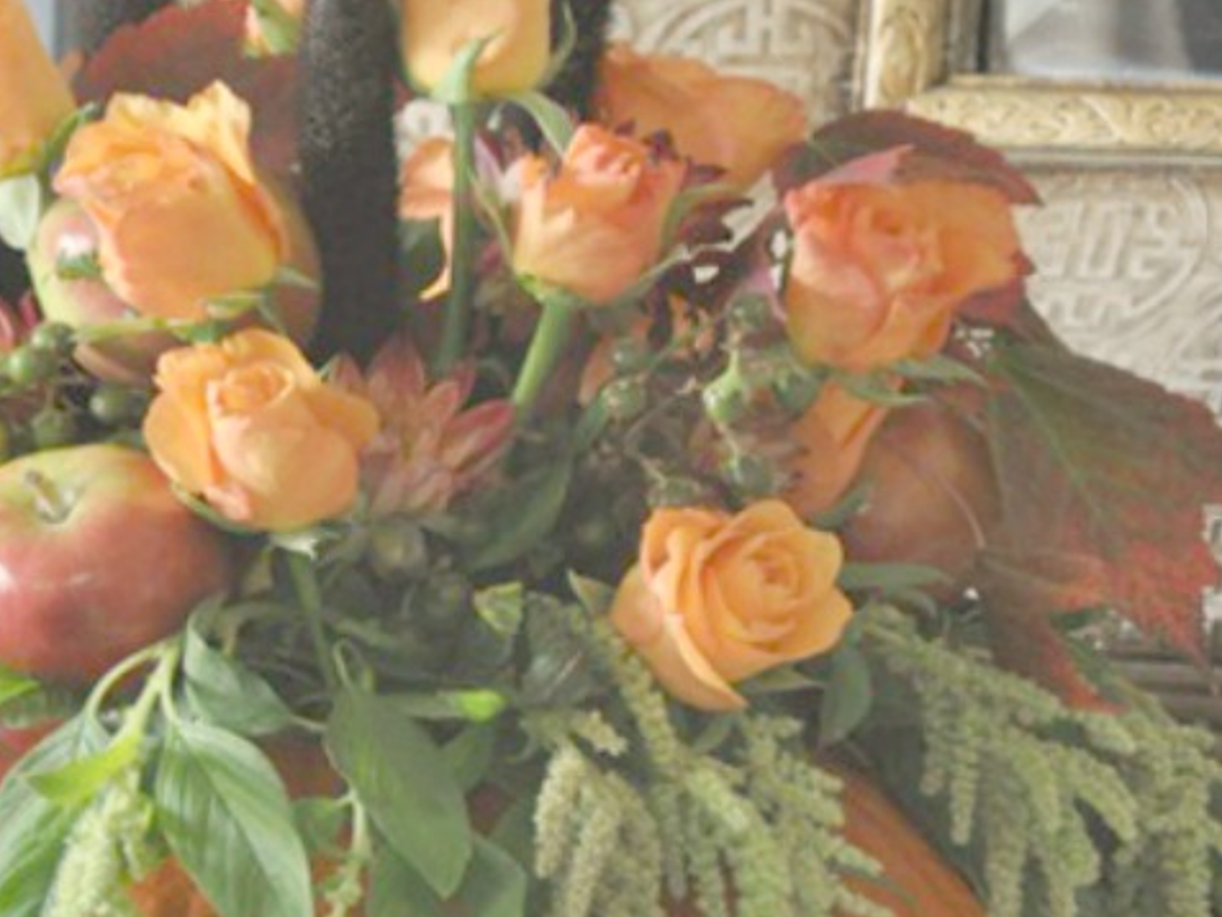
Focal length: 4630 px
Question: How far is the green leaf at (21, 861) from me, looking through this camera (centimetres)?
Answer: 117 cm

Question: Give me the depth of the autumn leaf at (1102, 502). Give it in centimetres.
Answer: 129 cm

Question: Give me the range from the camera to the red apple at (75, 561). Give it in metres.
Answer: 1.17 m

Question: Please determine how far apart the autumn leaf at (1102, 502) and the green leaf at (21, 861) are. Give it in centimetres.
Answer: 33 cm

